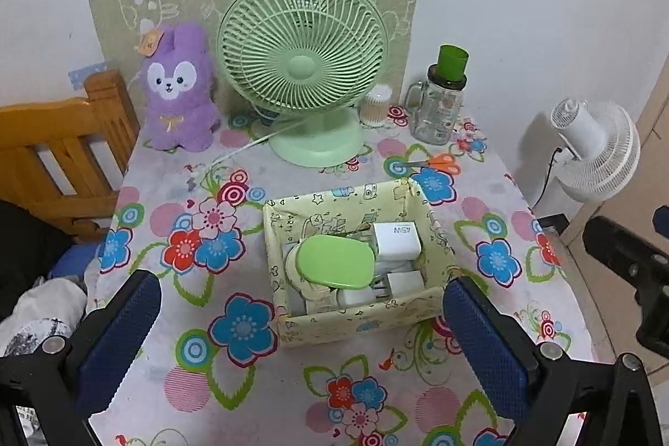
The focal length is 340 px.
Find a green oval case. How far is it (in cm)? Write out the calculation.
Position in the image: (336, 260)
Edge pixels: (293, 257), (374, 267)
Size in the image = √((374 − 293)² + (267 − 257)²) = 82 px
Real size ≈ 9.6 cm
Distance from the camera = focal length × real size / size in the image = 340 × 9.6 / 82 = 39.8 cm
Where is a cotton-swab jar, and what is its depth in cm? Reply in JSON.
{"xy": [377, 106], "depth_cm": 62.0}
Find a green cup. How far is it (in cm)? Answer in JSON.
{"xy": [452, 63], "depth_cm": 49.9}
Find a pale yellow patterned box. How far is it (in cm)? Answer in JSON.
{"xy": [423, 203], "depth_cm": 39.6}
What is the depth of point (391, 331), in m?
0.379
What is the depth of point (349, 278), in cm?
36.9
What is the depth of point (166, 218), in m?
0.500
